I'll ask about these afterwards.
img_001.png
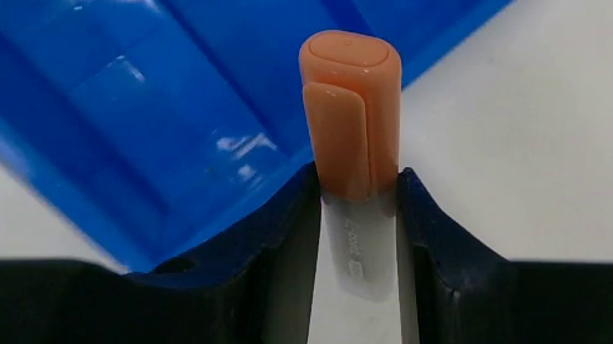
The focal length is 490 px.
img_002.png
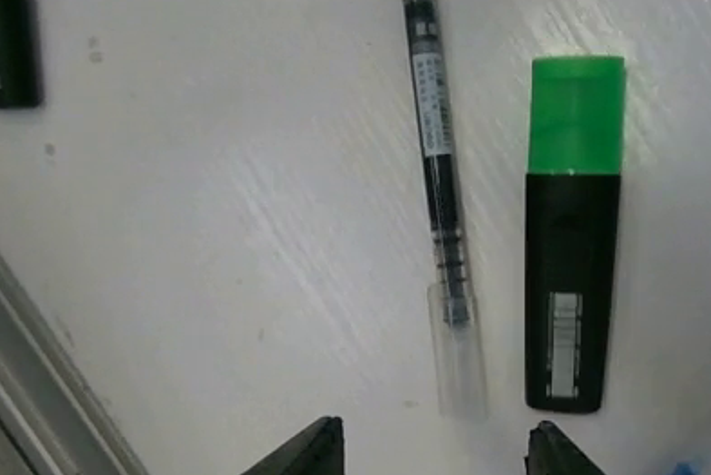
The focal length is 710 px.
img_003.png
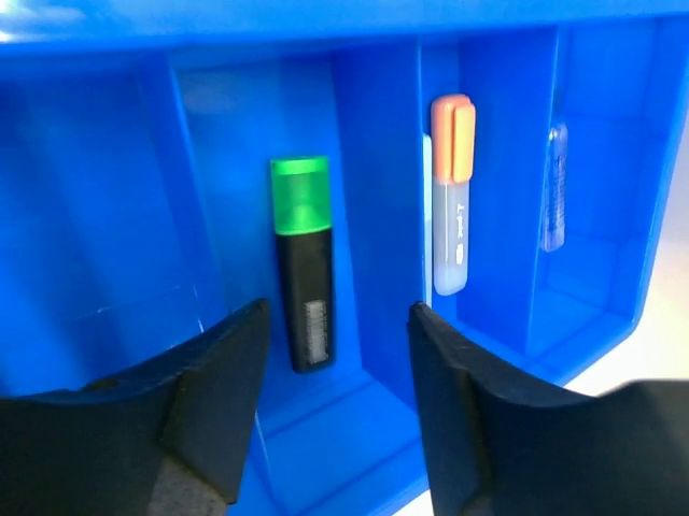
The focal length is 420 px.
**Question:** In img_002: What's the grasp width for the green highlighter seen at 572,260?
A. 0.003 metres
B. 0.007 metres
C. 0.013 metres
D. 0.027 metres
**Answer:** D.

